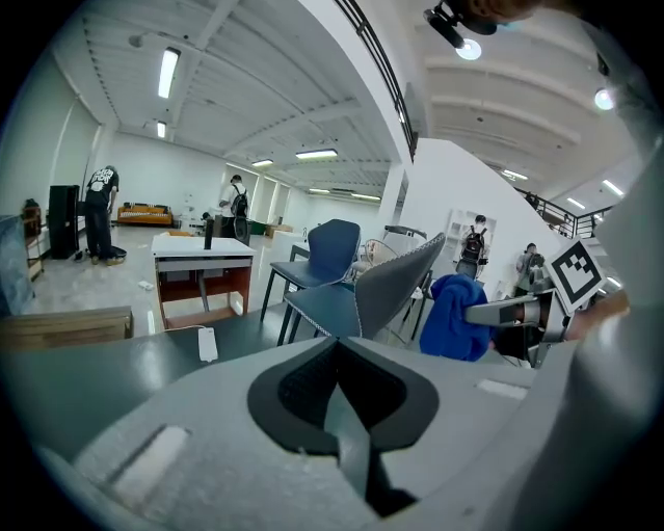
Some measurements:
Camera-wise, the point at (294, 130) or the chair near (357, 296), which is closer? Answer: The chair near (357, 296) is the nearer one.
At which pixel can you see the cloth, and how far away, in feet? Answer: (450, 317), 0.6ft
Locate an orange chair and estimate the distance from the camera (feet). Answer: The camera can't see the orange chair from here.
